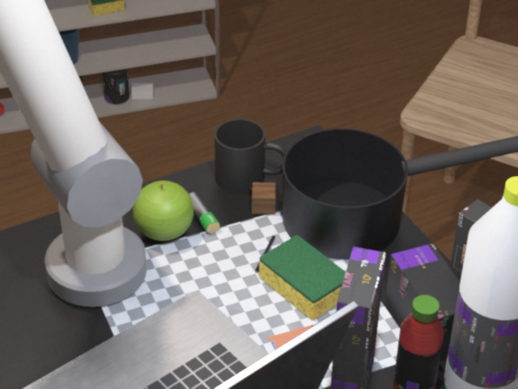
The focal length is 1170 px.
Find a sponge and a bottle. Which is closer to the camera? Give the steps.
Sponge: at (303, 276), depth ≈ 150.7 cm
Bottle: at (419, 346), depth ≈ 133.9 cm
Compare the depths: 133.9 < 150.7
Closer: bottle
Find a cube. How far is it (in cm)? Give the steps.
Location: (263, 198)
Edge pixels: (263, 213), (264, 182)
Size in the image = √((264 − 263)² + (213 − 182)²) = 31 px
Physical size ≈ 4.3 cm
Distance from the camera = focal length × physical size / size in the image = 1170 × 4.3 / 31 = 162.3 cm
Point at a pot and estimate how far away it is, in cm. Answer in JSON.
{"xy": [358, 181], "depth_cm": 170.1}
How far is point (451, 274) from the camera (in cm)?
145.1
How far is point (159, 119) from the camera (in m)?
3.393
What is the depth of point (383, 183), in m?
1.673
